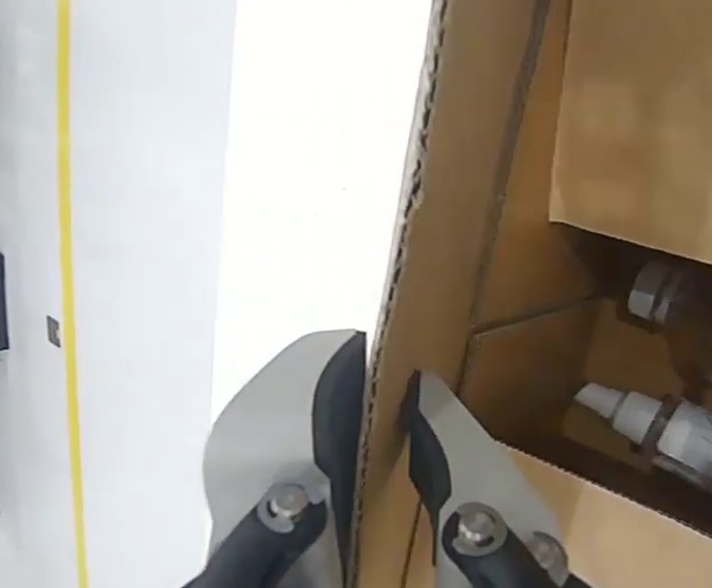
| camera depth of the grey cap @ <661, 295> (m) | 0.28 |
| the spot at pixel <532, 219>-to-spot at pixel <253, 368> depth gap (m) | 0.33 |
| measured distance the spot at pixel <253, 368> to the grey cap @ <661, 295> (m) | 0.38 |
